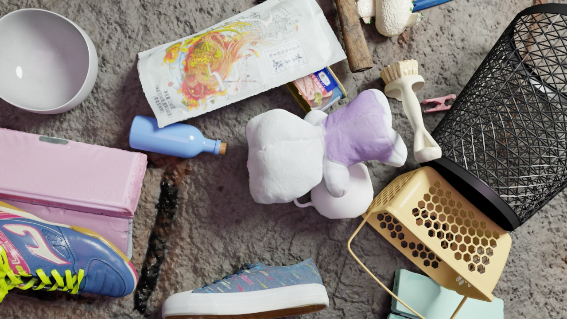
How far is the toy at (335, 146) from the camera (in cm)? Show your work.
Edges: (247, 169), (401, 137)
Real size parallel to the image plane ≈ 20.6 cm
Size in pixels = √((401 - 247)² + (169 - 137)²) = 157 px
Focal length ≈ 410 px
Depth = focal length · real size / size in pixels = 410 · 20.6 / 157 = 53.8 cm
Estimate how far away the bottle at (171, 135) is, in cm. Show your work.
Edges: (130, 130), (225, 149)
Real size parallel to the image plane ≈ 13.9 cm
Size in pixels = √((225 - 130)² + (149 - 130)²) = 97 px
Depth = focal length · real size / size in pixels = 410 · 13.9 / 97 = 58.8 cm
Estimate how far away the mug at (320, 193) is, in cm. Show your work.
Edges: (295, 204), (367, 169)
Real size parallel to the image plane ≈ 11.8 cm
Size in pixels = √((367 - 295)² + (204 - 169)²) = 80 px
Depth = focal length · real size / size in pixels = 410 · 11.8 / 80 = 60.5 cm
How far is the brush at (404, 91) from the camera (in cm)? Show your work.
Edges: (397, 61), (422, 162)
Real size parallel to the image plane ≈ 13.4 cm
Size in pixels = √((422 - 397)² + (162 - 61)²) = 104 px
Depth = focal length · real size / size in pixels = 410 · 13.4 / 104 = 52.8 cm
